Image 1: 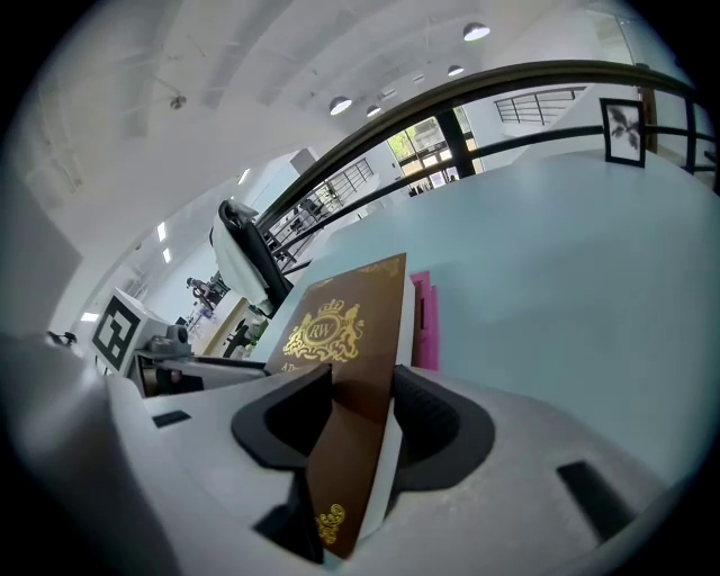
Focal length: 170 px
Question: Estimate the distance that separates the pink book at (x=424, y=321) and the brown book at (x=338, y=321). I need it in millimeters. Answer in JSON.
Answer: {"value_mm": 87}

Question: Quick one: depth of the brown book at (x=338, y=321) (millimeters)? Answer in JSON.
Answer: {"value_mm": 140}

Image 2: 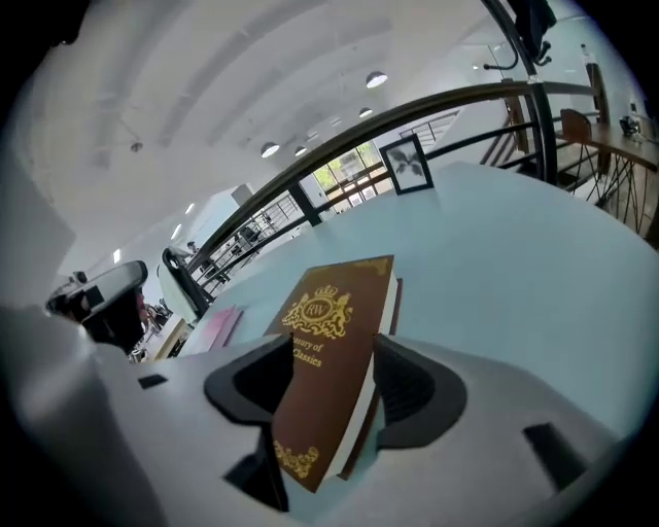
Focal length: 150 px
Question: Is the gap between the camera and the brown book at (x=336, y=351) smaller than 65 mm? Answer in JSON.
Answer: {"value": false}

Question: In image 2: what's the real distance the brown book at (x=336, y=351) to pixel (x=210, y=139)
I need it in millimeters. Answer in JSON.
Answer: {"value_mm": 5099}

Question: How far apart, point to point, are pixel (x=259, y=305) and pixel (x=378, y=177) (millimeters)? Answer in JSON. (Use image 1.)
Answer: {"value_mm": 6911}

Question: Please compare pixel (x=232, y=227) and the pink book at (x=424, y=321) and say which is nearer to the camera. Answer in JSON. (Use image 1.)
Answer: {"value": "pink book at (x=424, y=321)"}

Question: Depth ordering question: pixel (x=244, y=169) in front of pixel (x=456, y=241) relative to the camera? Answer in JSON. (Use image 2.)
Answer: {"value": false}

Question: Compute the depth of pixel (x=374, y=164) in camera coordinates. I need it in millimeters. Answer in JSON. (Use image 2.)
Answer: {"value_mm": 5753}

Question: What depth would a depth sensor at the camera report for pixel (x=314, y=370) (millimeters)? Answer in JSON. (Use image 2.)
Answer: {"value_mm": 117}

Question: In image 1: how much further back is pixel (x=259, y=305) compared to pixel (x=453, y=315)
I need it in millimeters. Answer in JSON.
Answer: {"value_mm": 568}

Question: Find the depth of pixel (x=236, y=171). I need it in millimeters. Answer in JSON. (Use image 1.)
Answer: {"value_mm": 2586}

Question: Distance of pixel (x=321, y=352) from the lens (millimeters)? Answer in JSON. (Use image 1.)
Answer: {"value_mm": 130}

